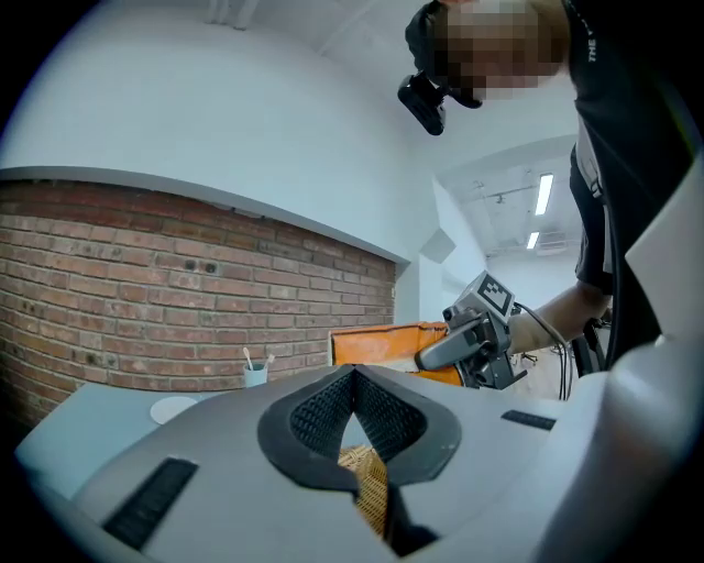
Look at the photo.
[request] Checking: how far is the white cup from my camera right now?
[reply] About 17.8 in.
